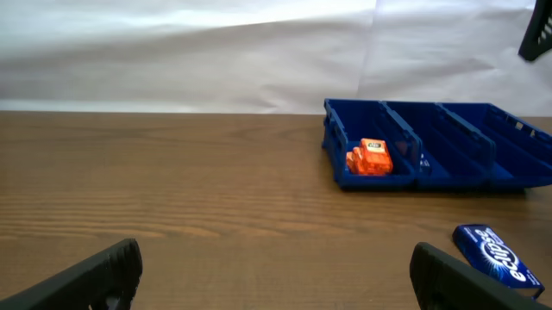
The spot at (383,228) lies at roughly 33.8 cm from the camera.
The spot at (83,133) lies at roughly 52.5 cm from the camera.
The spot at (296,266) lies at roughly 29.0 cm from the camera.
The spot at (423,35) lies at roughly 53.8 cm from the camera.
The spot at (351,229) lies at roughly 33.7 cm from the camera.
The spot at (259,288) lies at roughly 26.8 cm from the camera.
